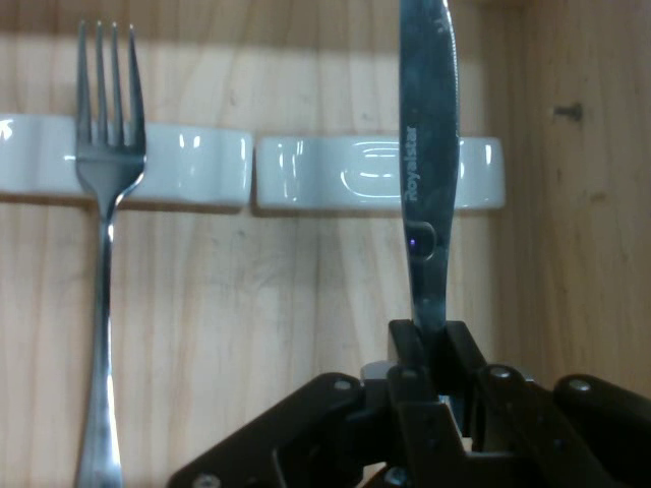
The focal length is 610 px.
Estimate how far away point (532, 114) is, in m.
0.295
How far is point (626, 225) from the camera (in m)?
0.233
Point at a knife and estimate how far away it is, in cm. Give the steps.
Pixel: (427, 153)
Opposite edges: (400, 175), (457, 175)
Span in pixels = 457 - 400 = 57 px
Real span: about 1.5 cm
Distance from the camera = focal length * real span / span in pixels = 610 * 1.5 / 57 = 16.1 cm
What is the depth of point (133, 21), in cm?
28.3
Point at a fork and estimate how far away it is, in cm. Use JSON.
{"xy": [102, 233], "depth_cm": 25.8}
